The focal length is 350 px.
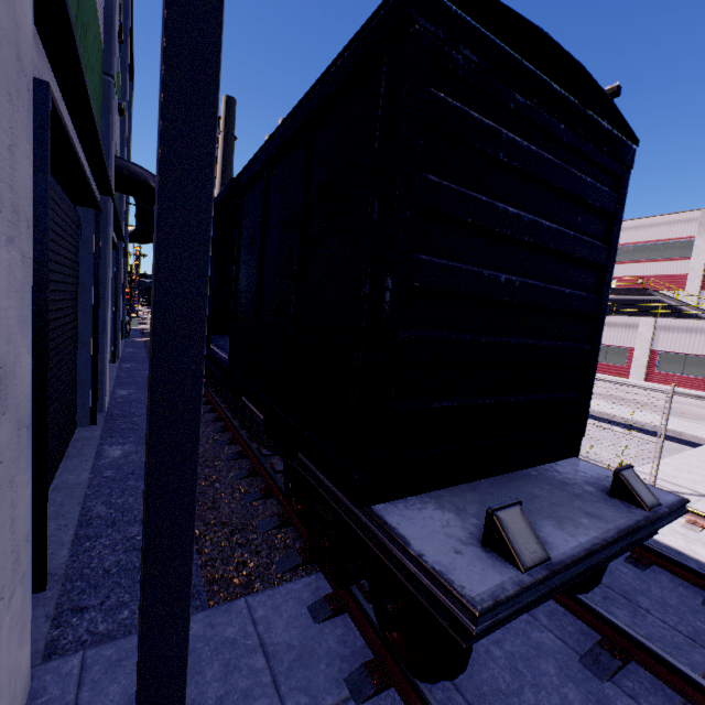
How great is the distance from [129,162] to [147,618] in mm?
13484

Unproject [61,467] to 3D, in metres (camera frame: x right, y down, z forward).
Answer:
(-4.72, 1.87, 5.71)

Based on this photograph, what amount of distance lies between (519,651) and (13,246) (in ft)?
15.7

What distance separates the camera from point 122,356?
53.9ft

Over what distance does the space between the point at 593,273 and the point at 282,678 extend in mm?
4625

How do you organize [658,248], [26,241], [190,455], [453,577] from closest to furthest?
[190,455], [453,577], [26,241], [658,248]

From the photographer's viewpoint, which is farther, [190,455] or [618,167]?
[618,167]

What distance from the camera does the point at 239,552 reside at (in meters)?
4.16

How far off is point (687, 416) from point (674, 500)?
59.2ft

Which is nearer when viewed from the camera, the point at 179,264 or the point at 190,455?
the point at 179,264

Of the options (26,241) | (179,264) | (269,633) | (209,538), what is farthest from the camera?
(209,538)

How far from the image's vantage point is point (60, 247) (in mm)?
5293

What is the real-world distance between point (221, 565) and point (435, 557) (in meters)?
3.00

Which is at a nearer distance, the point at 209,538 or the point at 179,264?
the point at 179,264

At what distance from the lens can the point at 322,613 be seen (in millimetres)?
3311

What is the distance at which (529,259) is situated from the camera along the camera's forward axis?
3.10 metres

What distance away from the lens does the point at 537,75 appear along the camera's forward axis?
9.07 feet

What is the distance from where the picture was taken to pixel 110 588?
3.56 metres

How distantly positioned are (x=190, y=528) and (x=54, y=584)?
11.4 feet

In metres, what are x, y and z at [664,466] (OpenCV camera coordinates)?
(7.42, 2.71, 8.38)

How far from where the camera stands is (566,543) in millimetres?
2318

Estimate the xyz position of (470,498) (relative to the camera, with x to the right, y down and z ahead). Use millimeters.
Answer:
(940, 1159, 2799)

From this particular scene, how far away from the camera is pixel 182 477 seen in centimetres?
135
